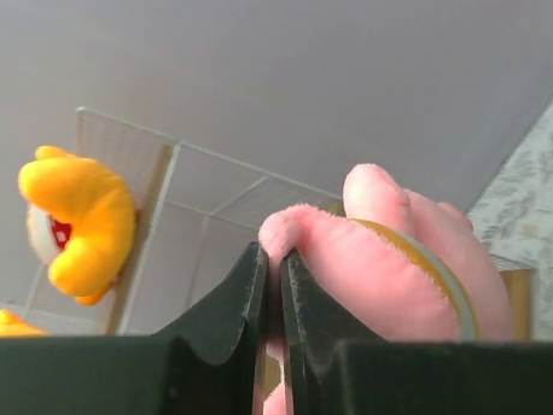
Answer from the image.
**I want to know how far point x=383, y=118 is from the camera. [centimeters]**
56.6 centimeters

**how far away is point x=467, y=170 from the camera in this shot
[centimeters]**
62.0 centimeters

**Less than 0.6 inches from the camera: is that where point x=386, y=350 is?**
no

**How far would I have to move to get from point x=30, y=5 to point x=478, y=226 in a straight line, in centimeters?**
56.8 centimeters

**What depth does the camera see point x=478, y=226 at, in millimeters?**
607 millimeters

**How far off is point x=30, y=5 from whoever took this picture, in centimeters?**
45.3 centimeters

